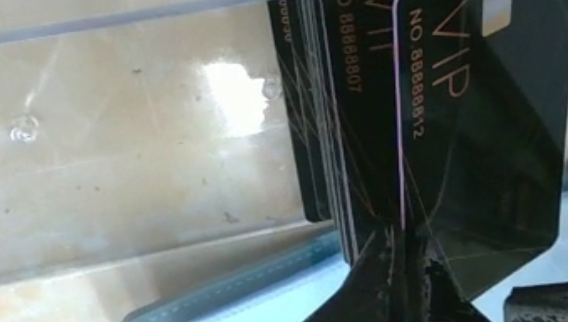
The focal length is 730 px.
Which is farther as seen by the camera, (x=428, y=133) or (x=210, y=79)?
(x=210, y=79)

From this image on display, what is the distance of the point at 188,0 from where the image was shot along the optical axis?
176 millimetres

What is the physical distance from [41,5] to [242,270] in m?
0.09

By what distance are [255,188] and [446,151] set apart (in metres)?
0.07

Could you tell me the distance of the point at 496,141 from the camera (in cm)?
15.0

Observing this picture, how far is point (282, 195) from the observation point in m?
0.21

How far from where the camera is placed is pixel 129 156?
197 mm

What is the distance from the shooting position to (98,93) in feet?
0.61

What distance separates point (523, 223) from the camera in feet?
0.54

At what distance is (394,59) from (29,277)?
0.421 ft

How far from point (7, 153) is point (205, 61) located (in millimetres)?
54

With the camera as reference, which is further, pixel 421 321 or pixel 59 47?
pixel 59 47

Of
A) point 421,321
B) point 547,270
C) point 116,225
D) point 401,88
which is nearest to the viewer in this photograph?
point 421,321

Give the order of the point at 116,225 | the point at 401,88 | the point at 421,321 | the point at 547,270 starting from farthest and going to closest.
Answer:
the point at 116,225 → the point at 547,270 → the point at 401,88 → the point at 421,321

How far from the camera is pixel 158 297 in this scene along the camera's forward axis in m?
0.22

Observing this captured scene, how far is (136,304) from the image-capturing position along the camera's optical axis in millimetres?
223

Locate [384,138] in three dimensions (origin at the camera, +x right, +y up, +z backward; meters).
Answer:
(0.021, 0.005, -0.146)

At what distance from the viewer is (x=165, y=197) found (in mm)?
204

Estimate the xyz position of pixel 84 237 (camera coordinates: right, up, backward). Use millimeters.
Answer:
(-53, -21, -208)

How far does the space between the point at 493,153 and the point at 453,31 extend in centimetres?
3.1

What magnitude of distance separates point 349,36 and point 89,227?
0.340 feet

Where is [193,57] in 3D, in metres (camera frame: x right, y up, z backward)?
(-0.021, 0.025, -0.184)

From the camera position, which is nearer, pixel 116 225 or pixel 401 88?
pixel 401 88
